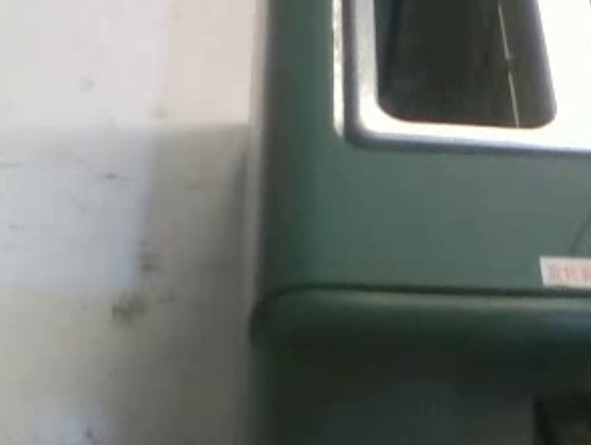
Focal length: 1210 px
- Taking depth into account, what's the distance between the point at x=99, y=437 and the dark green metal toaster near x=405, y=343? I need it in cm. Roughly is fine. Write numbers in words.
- Eighteen centimetres
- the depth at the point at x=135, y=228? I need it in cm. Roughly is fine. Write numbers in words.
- Forty-two centimetres
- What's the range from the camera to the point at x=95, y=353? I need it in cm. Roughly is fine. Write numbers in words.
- Thirty-eight centimetres
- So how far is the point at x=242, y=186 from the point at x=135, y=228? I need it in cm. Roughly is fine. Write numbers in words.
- Four centimetres
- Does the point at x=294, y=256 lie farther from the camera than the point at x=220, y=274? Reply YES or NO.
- NO
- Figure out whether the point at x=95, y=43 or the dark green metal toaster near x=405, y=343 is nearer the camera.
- The dark green metal toaster near x=405, y=343
